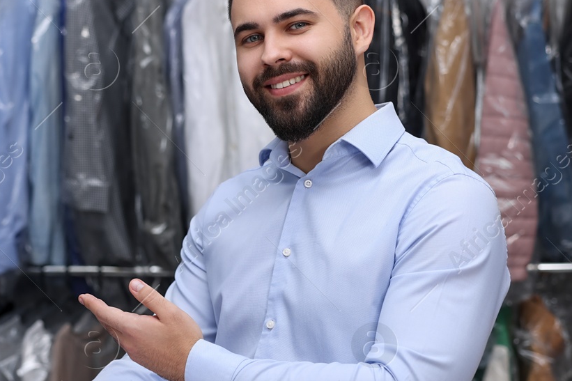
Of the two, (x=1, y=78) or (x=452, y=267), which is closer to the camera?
(x=452, y=267)

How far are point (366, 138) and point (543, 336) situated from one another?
1214mm

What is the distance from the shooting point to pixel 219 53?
7.40 feet

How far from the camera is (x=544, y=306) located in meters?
2.34

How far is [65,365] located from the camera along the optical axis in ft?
7.41

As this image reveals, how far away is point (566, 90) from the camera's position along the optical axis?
2.26 m

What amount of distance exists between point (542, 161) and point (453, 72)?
1.00ft

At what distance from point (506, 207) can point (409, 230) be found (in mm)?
1053

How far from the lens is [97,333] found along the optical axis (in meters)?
2.31

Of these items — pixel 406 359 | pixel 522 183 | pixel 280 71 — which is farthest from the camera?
pixel 522 183

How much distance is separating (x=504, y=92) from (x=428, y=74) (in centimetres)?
18

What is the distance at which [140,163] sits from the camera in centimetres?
224

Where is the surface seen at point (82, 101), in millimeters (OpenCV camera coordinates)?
(-503, -220, 2212)

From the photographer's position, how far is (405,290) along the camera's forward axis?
1089 millimetres

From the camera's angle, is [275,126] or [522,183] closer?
[275,126]

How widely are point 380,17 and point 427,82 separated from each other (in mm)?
197

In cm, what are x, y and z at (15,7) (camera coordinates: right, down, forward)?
(-69, -47, 227)

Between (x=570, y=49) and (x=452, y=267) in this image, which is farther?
(x=570, y=49)

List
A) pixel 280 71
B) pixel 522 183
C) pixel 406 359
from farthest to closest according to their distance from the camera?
pixel 522 183
pixel 280 71
pixel 406 359

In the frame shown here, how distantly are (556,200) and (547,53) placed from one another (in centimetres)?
36

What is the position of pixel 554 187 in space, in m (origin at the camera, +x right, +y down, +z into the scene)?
(0.65, -0.01, 2.23)

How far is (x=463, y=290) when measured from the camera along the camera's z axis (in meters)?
1.09

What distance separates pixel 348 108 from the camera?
1343mm
